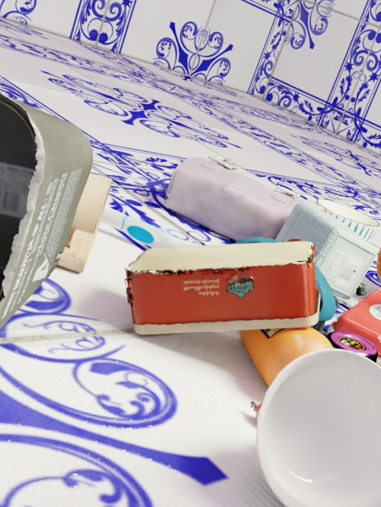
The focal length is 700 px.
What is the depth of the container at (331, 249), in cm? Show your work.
Edges: (285, 221), (363, 277)
True size parallel to the image plane: about 12.7 cm
Apparent size = sqrt((363 - 285)^2 + (277 - 221)^2) = 96 px
Distance = focal length * true size / apparent size = 700 * 12.7 / 96 = 92.6 cm
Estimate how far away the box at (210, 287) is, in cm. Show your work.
Edges: (126, 292), (316, 283)
True size parallel to the image plane: about 17.4 cm
Apparent size = sqrt((316 - 126)^2 + (292 - 283)^2) = 190 px
Distance = focal length * true size / apparent size = 700 * 17.4 / 190 = 64.1 cm
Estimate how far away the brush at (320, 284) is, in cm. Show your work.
Edges: (240, 239), (323, 328)
True size parallel to the image plane: about 13.8 cm
Apparent size = sqrt((323 - 240)^2 + (328 - 239)^2) = 122 px
Distance = focal length * true size / apparent size = 700 * 13.8 / 122 = 79.2 cm
